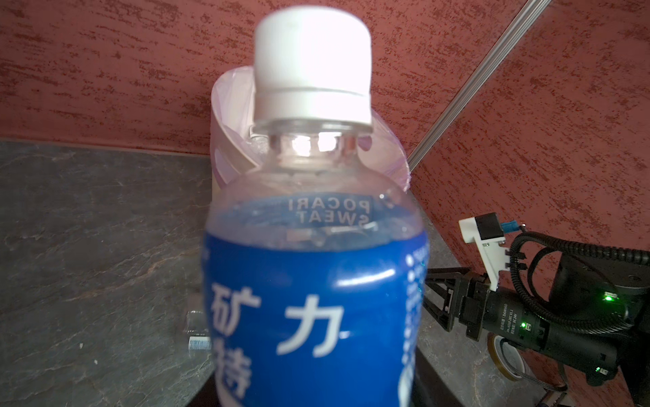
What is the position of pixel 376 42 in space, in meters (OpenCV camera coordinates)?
(0.128, -0.350, 0.535)

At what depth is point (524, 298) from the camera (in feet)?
0.883

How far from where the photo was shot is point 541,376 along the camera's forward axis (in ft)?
1.912

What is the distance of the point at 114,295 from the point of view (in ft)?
1.132

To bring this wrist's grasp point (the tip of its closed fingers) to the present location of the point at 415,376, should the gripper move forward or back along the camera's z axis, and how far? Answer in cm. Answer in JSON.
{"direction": "back", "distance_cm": 3.2}

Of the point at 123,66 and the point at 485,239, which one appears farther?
the point at 123,66

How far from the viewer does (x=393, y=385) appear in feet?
0.186

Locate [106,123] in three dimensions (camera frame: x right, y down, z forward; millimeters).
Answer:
(-454, -154, 480)

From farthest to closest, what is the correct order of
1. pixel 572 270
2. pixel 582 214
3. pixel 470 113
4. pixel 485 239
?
1. pixel 470 113
2. pixel 582 214
3. pixel 485 239
4. pixel 572 270

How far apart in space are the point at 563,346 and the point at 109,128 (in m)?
0.807

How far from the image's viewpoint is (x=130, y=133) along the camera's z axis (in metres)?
0.512

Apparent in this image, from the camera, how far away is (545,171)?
0.598 metres

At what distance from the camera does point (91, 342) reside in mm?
305

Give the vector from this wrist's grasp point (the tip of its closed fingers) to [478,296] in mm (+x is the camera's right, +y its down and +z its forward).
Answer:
(197, 60, 192)

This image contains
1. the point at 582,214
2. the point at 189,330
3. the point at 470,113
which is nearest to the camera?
the point at 189,330

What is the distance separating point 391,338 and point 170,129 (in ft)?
2.070

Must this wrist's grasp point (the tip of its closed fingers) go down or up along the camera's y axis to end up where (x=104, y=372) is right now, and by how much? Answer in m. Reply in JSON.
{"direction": "down", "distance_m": 0.154}

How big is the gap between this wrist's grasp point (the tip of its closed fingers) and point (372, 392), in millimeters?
43

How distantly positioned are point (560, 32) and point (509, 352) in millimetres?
758

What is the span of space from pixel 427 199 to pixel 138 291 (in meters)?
0.896

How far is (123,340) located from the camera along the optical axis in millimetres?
318

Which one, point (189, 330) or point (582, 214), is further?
point (582, 214)

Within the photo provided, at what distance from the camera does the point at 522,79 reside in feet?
2.092

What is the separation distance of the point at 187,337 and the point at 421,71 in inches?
30.72

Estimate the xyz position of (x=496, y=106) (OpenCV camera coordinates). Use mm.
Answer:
(530, -270, 693)

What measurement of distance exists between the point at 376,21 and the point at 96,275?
68.2 centimetres

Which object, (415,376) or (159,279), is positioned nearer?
(415,376)
